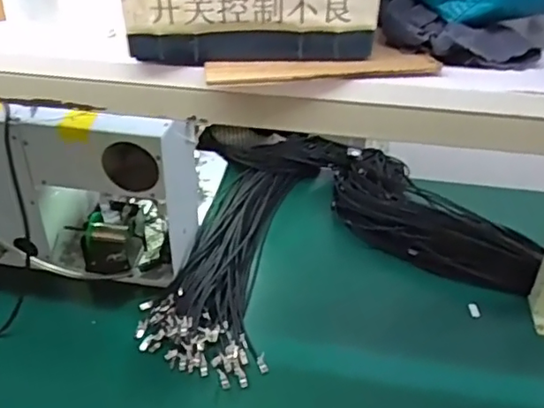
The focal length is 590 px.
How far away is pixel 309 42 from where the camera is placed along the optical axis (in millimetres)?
435

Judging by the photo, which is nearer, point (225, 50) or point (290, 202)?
point (225, 50)

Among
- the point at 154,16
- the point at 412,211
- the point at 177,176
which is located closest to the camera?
the point at 154,16

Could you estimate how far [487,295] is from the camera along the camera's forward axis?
0.906 m

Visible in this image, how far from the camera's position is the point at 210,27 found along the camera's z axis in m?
0.423

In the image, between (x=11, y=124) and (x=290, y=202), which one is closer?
(x=11, y=124)

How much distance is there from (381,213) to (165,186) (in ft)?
1.295

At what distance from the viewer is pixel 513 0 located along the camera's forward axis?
0.435m

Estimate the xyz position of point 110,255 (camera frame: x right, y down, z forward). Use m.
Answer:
(-0.268, 0.086, 0.958)

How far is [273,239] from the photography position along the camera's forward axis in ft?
3.366

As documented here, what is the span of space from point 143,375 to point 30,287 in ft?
0.962

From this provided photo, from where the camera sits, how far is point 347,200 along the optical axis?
1060 mm

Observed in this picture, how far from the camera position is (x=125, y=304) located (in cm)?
86.6

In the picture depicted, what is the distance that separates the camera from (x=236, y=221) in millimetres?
1010

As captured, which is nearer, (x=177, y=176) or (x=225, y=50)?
(x=225, y=50)

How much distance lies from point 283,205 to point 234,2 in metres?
0.699

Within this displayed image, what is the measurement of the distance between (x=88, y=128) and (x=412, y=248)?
54.1 centimetres

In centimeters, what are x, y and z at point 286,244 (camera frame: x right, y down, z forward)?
(2.5, 7.0, 102.8)

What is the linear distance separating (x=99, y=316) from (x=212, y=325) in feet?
0.568

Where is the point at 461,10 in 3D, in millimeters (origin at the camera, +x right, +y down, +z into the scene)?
(141, -144, 445)

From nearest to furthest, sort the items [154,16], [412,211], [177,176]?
[154,16] → [177,176] → [412,211]

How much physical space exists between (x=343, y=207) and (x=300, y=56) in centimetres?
64.9

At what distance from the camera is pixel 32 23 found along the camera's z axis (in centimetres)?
50.1
